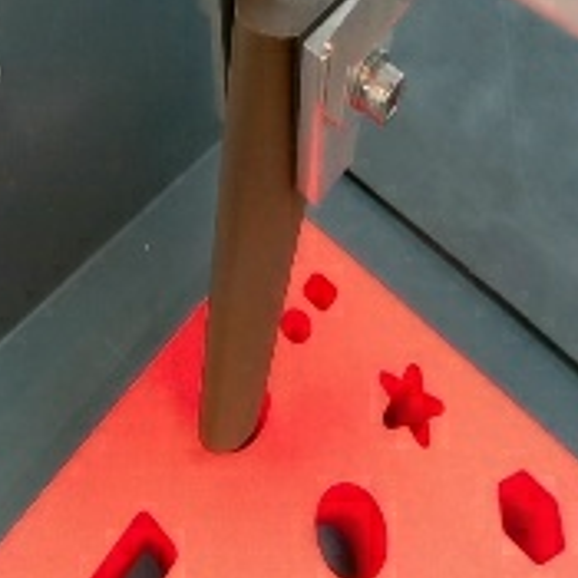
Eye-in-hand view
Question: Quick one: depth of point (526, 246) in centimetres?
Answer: approximately 38.5 centimeters

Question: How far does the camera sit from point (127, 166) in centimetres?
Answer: approximately 35.0 centimeters

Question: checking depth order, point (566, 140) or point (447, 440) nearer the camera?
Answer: point (447, 440)

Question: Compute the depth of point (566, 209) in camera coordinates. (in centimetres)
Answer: approximately 37.4 centimeters

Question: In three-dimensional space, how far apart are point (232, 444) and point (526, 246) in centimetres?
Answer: approximately 26.0 centimeters

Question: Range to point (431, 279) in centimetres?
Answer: approximately 39.9 centimeters

